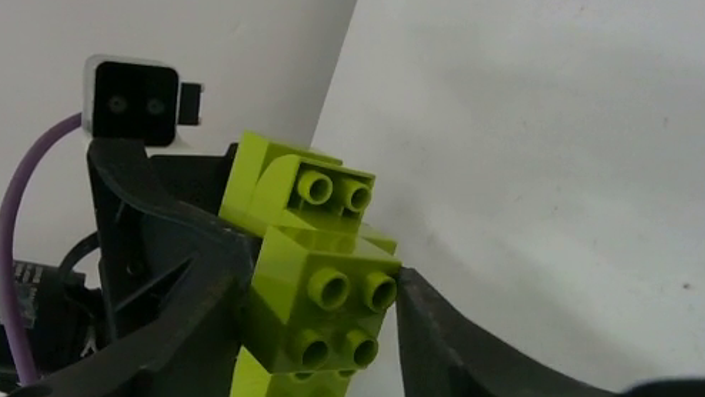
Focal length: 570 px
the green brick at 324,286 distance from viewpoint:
13.5 centimetres.
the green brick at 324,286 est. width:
3.5 centimetres.
